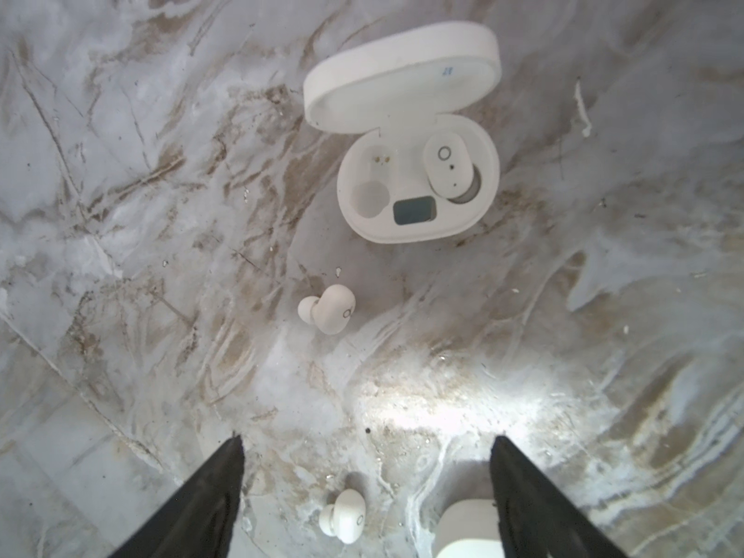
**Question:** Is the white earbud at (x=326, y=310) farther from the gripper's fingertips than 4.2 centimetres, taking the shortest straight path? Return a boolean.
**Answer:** true

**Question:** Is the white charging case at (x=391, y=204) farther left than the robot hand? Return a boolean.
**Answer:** false

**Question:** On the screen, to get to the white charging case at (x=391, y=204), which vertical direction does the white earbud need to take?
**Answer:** up

